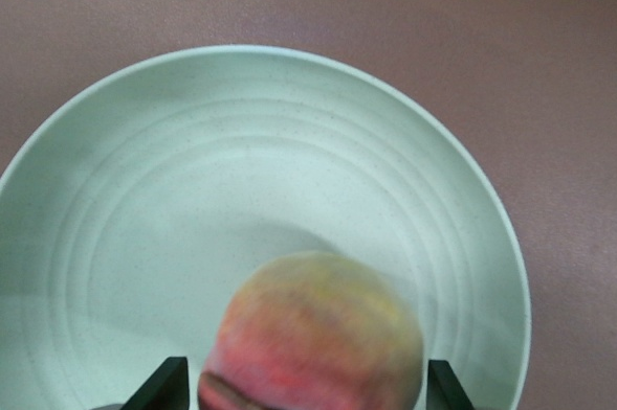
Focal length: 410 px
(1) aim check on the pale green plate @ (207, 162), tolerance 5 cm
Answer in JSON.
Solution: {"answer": false}
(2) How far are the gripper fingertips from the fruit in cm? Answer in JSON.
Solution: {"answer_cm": 2.4}
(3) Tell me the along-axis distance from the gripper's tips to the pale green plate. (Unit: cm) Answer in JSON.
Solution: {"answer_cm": 2.3}
